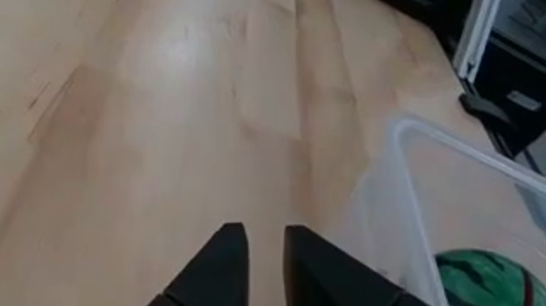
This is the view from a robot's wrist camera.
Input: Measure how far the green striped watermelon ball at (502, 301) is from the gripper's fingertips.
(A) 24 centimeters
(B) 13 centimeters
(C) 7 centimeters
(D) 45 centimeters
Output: (B) 13 centimeters
